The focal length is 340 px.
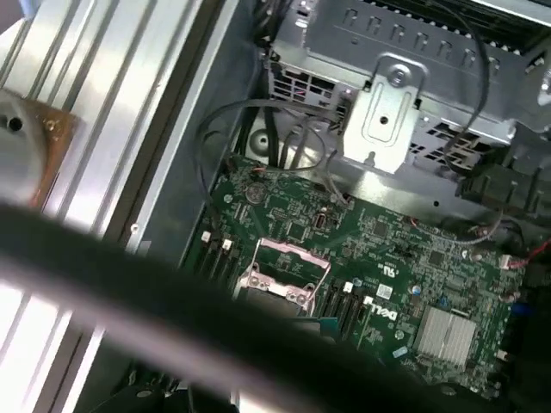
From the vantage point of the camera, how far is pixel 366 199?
13.43 inches

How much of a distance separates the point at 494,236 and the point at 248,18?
11.46 inches

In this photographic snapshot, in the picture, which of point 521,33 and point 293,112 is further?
point 293,112

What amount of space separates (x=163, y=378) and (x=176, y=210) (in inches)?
6.57

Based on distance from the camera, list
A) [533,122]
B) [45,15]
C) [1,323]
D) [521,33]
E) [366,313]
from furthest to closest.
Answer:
1. [45,15]
2. [1,323]
3. [366,313]
4. [521,33]
5. [533,122]

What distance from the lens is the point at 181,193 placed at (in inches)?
9.76

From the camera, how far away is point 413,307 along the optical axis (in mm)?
316

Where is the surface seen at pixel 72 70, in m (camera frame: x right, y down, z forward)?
(-0.220, -0.151, 0.364)

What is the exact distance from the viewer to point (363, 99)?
0.25 metres

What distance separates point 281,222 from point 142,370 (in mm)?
188

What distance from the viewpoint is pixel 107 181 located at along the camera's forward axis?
1.154ft

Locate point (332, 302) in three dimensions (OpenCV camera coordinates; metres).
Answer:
(0.052, 0.085, 0.314)

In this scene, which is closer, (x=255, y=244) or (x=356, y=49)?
(x=356, y=49)

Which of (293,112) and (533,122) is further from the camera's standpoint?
(293,112)

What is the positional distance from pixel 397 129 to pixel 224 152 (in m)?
0.16

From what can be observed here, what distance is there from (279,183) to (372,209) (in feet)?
0.30

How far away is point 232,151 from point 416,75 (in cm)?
18.1

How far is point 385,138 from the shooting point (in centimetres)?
24.7

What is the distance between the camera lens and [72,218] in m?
0.35

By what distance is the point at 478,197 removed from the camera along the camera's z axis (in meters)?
0.26

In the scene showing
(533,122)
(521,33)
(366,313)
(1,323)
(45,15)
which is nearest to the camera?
(533,122)

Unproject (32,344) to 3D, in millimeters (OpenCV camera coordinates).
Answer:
(-243, 134, 336)

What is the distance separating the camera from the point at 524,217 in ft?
0.88
